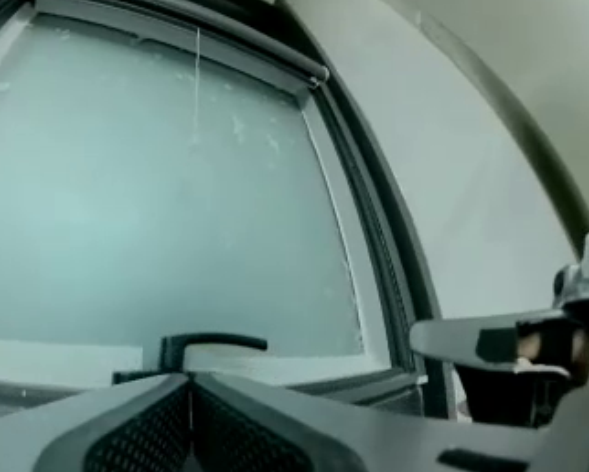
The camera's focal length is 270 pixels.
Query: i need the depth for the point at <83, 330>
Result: 218 millimetres
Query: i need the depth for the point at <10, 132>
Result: 230 millimetres
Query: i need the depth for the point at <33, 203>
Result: 227 millimetres
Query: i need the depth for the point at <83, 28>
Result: 403 millimetres
